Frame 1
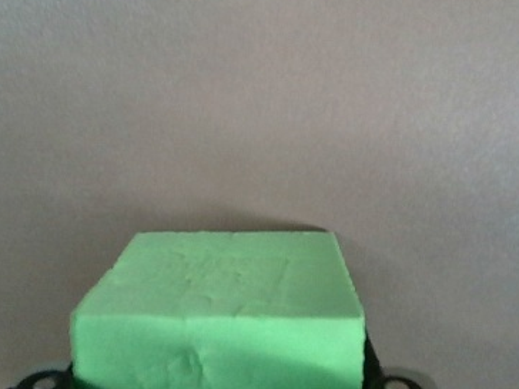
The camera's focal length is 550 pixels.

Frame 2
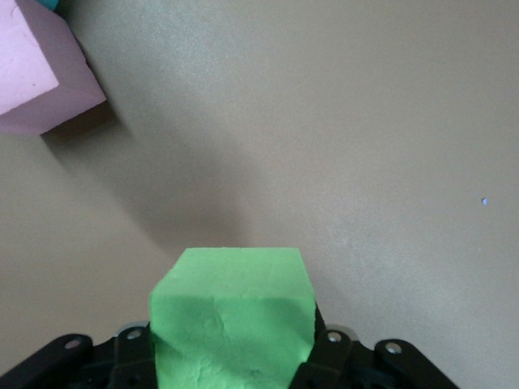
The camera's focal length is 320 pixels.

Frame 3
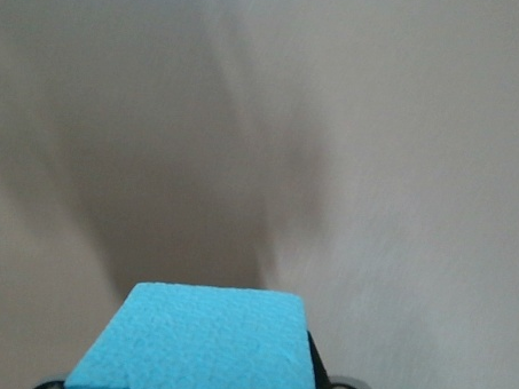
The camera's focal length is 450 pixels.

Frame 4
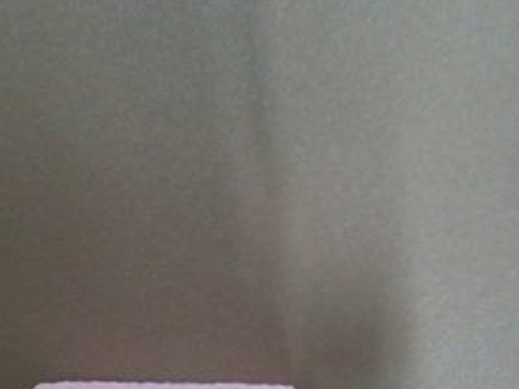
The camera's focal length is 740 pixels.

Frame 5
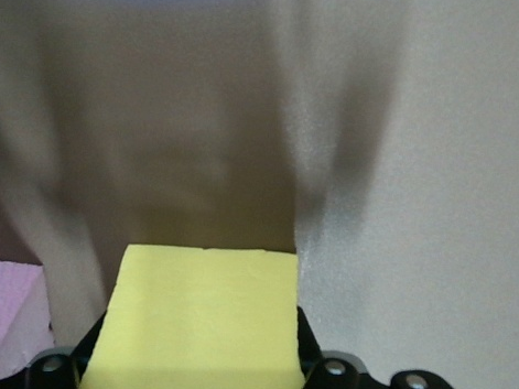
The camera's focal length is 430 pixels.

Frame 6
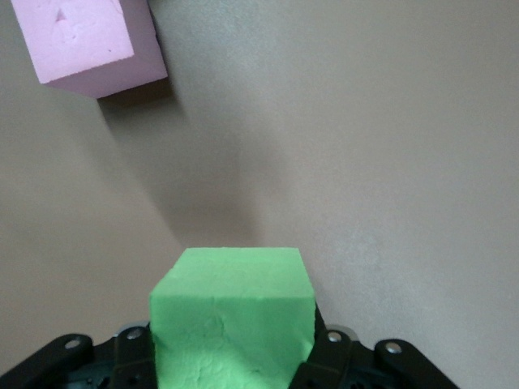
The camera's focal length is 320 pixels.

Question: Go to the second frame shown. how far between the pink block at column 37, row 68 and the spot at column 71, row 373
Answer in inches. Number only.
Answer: 7

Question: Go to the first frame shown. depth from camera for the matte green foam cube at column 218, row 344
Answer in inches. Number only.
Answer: 4

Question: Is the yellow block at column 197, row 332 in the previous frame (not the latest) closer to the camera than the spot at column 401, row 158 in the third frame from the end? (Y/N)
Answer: Y

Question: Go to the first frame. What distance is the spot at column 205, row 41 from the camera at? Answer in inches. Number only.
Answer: 6

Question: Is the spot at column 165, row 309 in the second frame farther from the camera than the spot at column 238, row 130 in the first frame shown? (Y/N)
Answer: N

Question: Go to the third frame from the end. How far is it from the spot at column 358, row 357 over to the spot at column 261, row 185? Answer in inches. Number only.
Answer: 2

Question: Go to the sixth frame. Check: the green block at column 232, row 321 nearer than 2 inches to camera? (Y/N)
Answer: N

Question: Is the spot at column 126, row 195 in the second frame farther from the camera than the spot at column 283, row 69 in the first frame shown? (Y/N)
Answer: Y

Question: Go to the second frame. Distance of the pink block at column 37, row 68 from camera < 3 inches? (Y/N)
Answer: N

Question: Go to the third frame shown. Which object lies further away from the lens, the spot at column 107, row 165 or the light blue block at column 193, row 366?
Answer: spot at column 107, row 165

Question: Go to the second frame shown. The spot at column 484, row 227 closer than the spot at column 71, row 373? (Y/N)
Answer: N

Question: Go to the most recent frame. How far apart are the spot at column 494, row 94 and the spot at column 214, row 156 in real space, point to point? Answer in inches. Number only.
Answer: 8

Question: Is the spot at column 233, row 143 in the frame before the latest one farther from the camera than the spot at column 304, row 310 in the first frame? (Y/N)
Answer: Y

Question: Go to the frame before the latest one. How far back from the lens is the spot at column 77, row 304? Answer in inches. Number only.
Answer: 7

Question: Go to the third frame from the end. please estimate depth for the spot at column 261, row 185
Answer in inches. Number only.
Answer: 7

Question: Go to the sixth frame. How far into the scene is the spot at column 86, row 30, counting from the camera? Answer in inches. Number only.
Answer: 7

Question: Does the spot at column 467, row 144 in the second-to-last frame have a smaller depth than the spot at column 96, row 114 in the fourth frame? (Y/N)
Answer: Y

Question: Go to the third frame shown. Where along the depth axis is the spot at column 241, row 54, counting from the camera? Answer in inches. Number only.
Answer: 7

